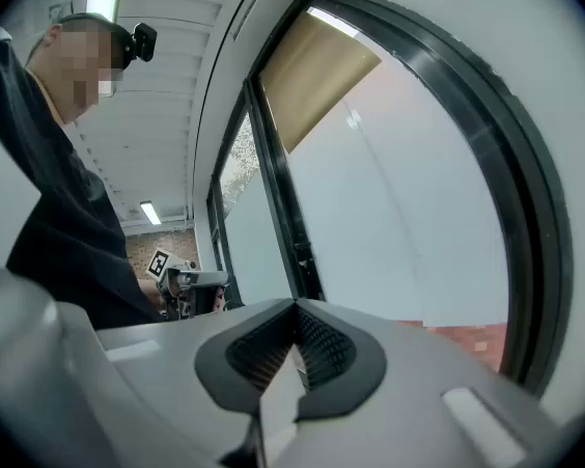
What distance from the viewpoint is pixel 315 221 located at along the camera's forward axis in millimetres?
723

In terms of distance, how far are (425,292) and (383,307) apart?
168 millimetres

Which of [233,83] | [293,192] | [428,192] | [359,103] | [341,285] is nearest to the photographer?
[428,192]

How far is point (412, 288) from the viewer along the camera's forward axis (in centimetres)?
40.1

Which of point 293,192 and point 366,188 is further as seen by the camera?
point 293,192

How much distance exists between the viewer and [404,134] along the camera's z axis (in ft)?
1.148

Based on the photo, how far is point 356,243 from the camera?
56.5cm

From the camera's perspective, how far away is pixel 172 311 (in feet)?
0.951

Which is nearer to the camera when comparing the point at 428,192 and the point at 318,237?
the point at 428,192

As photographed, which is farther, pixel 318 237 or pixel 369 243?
pixel 318 237

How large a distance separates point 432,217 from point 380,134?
1.007ft

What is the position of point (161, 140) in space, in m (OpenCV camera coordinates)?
(-1.735, -1.191, 1.493)

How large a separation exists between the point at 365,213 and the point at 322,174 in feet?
0.895

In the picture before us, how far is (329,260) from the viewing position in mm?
683

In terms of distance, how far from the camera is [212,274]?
0.310 meters

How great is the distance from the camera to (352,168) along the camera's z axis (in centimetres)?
53.4

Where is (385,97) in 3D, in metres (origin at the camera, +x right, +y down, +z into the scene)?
(0.302, -0.441, 0.353)

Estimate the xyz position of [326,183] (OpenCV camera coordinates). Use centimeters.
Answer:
(14.8, -22.2, 65.3)

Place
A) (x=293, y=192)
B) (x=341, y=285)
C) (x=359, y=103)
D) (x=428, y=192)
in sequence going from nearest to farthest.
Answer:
(x=428, y=192) → (x=359, y=103) → (x=341, y=285) → (x=293, y=192)

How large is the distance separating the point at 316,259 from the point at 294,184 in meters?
0.407

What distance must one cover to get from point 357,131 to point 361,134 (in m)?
0.023

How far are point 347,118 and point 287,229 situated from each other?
1.890ft

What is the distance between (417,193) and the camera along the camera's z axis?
36.0cm
